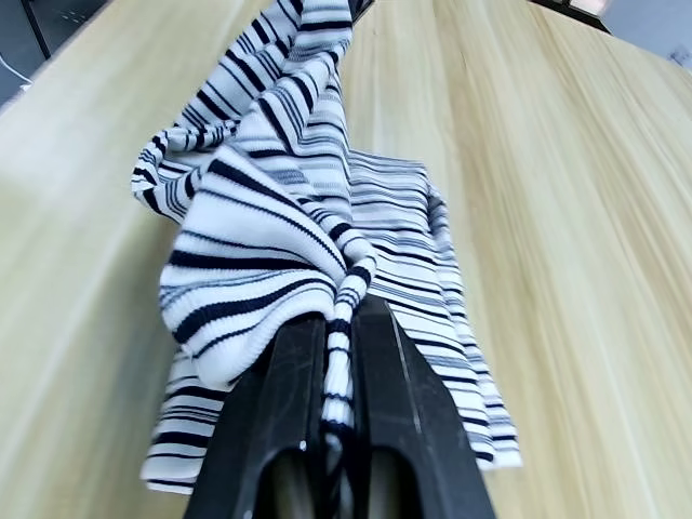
Q1. At what distance from the camera does point (199, 28) appear, in centimeters? Use a full sentence.
A1. Along the camera's viewing axis, point (199, 28) is 28.8 cm out.

Q2. Which is further into the scene, point (643, 376) or point (497, 480)? Use a full sentence.
A2. Given point (643, 376) and point (497, 480), the farther one from the lens is point (643, 376).

Q3. Camera distance of point (443, 303), in centimeters? Use a full sentence.
A3. The photo places point (443, 303) at a depth of 19.0 cm.

Q4. Give the depth of point (654, 100) relative to the camera. (Unit: centimeters) Use a full sentence.
A4. The camera is separated from point (654, 100) by 48.3 cm.

Q5. distance camera point (122, 233)
(Unit: centimeters) Use a full sentence.
A5. Point (122, 233) appears at a camera distance of 17.6 cm.

Q6. Range to point (509, 157), in centimeters? Use a full sentence.
A6. Point (509, 157) appears at a camera distance of 31.1 cm.

Q7. Checking: how far is point (643, 376) from point (654, 100), in centimeters? Use a full sentence.
A7. Measured in 3D, the distance from point (643, 376) to point (654, 100) is 50.6 cm.

